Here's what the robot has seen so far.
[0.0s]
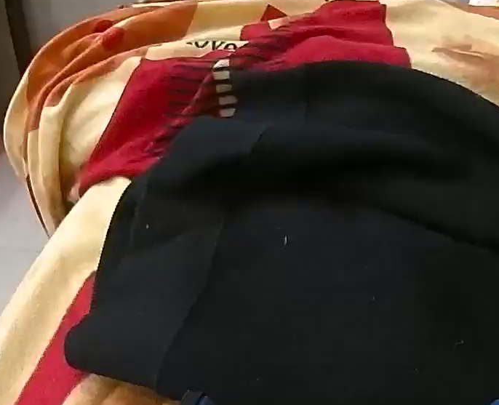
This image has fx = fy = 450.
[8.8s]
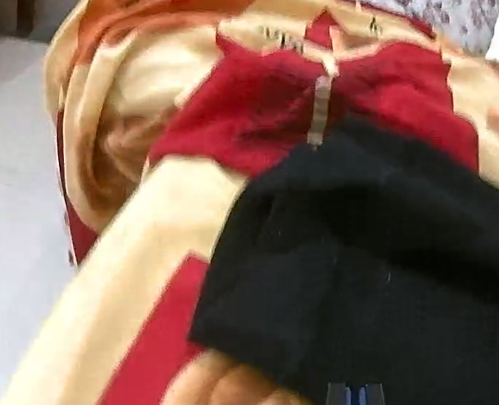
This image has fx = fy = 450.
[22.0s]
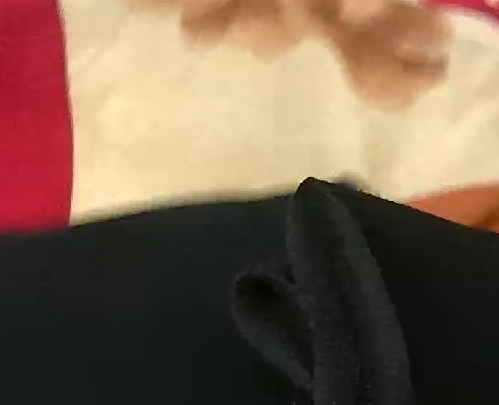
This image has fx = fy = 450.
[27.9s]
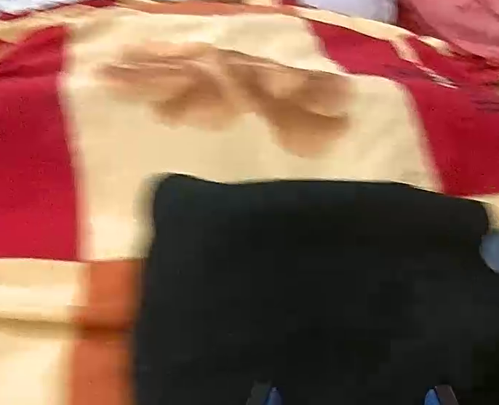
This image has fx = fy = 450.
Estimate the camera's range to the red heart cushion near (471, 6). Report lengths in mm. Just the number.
785
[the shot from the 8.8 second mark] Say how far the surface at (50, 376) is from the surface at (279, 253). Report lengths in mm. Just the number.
136
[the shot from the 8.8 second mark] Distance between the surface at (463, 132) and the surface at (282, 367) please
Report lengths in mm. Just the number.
236
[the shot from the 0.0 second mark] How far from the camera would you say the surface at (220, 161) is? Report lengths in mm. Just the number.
242
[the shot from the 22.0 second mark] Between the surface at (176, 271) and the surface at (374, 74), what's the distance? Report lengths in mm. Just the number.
138
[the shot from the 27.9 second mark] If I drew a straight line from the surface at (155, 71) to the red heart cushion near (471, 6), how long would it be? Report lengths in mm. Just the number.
761
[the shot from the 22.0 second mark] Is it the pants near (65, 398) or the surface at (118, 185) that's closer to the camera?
pants near (65, 398)
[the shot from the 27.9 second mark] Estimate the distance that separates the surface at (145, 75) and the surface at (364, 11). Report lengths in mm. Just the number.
593
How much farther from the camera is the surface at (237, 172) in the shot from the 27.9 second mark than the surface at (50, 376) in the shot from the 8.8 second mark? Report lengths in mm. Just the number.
100
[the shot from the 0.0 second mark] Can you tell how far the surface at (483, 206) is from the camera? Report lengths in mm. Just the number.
205
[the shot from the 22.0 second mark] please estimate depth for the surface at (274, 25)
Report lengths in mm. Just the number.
213
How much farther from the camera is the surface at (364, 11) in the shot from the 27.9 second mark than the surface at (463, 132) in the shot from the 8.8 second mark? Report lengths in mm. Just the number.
442
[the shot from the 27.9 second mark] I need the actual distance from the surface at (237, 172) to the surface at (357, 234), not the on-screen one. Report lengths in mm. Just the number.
105
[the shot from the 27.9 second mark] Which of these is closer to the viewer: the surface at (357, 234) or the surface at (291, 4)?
surface at (357, 234)
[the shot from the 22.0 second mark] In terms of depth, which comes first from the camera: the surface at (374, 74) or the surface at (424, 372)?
surface at (424, 372)
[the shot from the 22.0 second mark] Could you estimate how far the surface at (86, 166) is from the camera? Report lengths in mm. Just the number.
205
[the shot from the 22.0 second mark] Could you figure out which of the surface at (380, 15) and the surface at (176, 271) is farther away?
surface at (380, 15)
